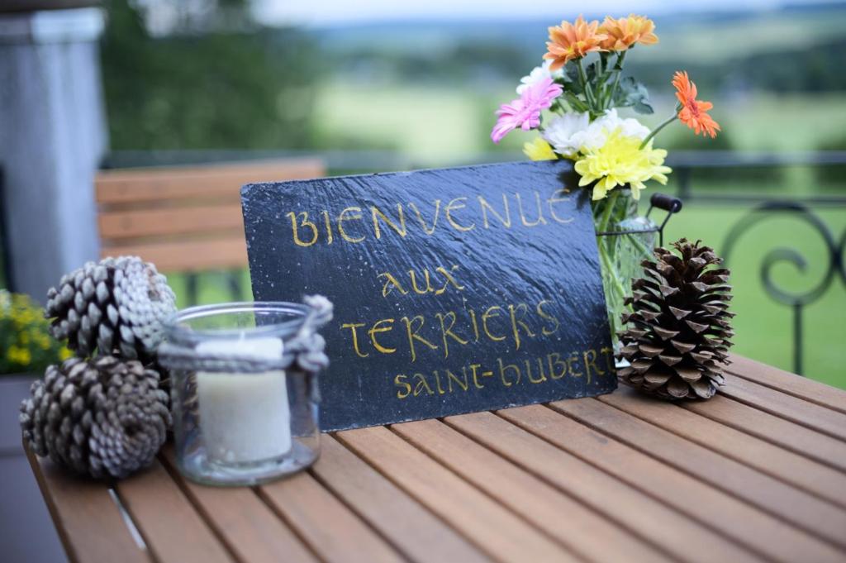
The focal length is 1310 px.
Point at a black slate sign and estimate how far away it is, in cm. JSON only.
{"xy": [439, 286], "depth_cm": 93.0}
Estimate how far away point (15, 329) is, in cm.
121.4
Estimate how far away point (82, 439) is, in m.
0.790
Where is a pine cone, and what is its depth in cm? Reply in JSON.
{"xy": [678, 325], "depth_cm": 91.9}
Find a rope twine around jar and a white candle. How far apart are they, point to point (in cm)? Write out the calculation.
Rope twine around jar: pixel (290, 356), depth ≈ 79.0 cm
White candle: pixel (244, 405), depth ≈ 78.9 cm
Offset across the image ≈ 4.0 cm
Depth offset = 79.0 - 78.9 = 0.1 cm
Straight-line distance = √(offset across the image² + depth offset²) = √(4.0² + 0.1²) = 4.0 cm
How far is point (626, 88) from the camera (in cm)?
98.2
